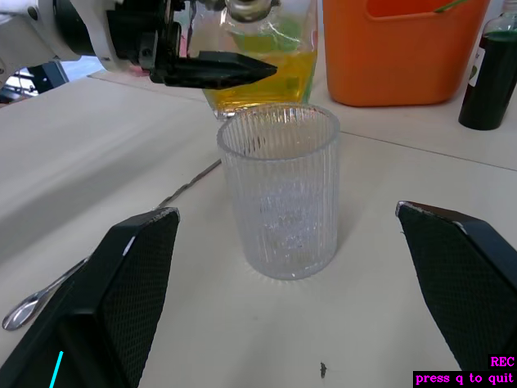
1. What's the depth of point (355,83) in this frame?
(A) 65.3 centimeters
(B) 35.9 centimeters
(B)
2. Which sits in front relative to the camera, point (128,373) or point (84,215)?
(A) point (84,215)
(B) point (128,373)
(B)
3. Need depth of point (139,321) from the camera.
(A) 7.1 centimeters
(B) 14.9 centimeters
(A)
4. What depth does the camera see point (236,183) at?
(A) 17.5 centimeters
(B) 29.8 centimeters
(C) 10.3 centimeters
(A)
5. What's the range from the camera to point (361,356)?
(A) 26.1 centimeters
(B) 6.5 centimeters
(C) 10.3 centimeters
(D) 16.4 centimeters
(D)
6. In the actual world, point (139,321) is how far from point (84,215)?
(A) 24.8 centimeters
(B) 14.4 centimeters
(A)
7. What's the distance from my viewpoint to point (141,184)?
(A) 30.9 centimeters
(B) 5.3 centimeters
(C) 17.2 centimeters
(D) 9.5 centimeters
(A)
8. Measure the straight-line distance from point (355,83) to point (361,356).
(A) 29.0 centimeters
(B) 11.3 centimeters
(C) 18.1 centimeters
(A)
